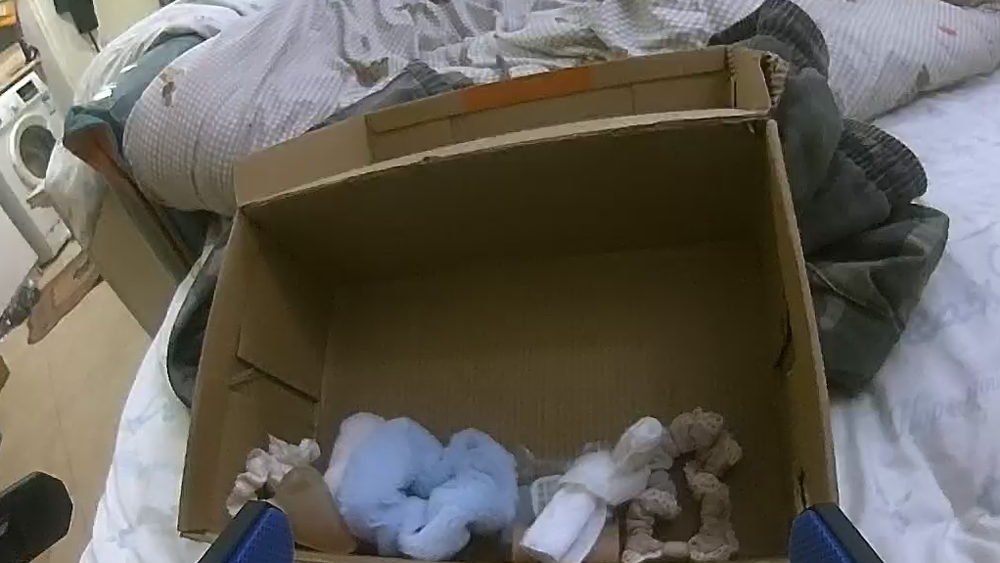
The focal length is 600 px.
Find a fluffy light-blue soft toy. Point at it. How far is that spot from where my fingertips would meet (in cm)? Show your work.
Where the fingertips would meet: at (550, 503), depth ≈ 12.9 cm
Fluffy light-blue soft toy: at (412, 496), depth ≈ 28.3 cm
Ahead = object depth - fingertip depth = 28.3 - 12.9 = 15.4 cm
Right of the fingertips ≈ -6.6 cm
Down from the fingertips ≈ 4.1 cm
Distance = √(ahead² + right² + down²) = √(15.4² + (-6.6)² + 4.1²) = 17.2 cm
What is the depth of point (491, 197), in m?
0.300
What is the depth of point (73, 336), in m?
1.571
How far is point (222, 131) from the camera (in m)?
0.499
